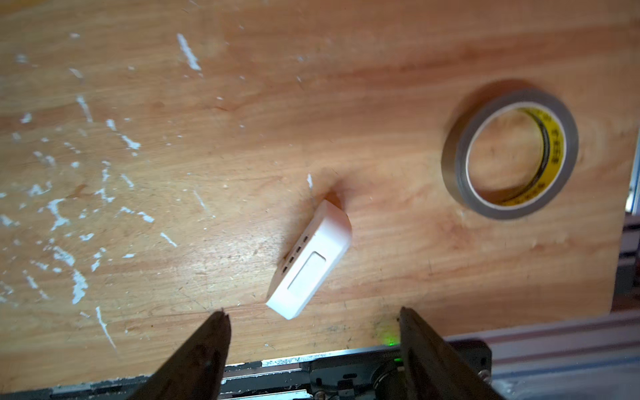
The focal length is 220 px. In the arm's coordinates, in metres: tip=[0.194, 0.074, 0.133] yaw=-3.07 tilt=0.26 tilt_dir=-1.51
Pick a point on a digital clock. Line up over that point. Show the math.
Digital clock: pixel (312, 255)
Going straight down, the gripper lands at: (314, 247)
Error right in the picture ≈ -0.001 m
Error up in the picture ≈ -0.005 m
Picture right, in the arm's axes = (cos(yaw), sin(yaw)) = (cos(-3.07), sin(-3.07)) = (-0.997, -0.072)
Picture up, in the arm's axes = (-sin(yaw), cos(yaw)) = (0.072, -0.997)
Move = error right × picture right + error up × picture up = -0.001 × (-0.997, -0.072) + (-0.005) × (0.072, -0.997) = (0.001, 0.005) m
Target = tip + move = (0.194, 0.074) + (0.001, 0.005) = (0.195, 0.079) m
Length of the move = √(0.001² + 0.005²) = 0.005 m
Lined up already (within 0.02 m)? 0.005 < 0.02, so yes
